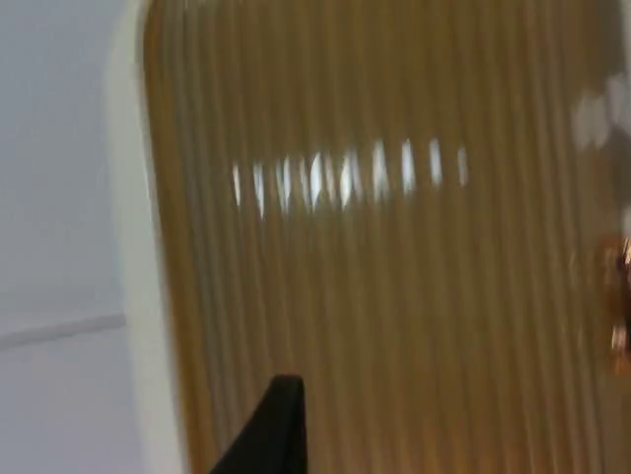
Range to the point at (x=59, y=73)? 403 millimetres.
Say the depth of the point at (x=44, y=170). 409 millimetres.
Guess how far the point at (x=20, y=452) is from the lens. 410 millimetres.
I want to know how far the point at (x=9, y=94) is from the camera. 412 millimetres.
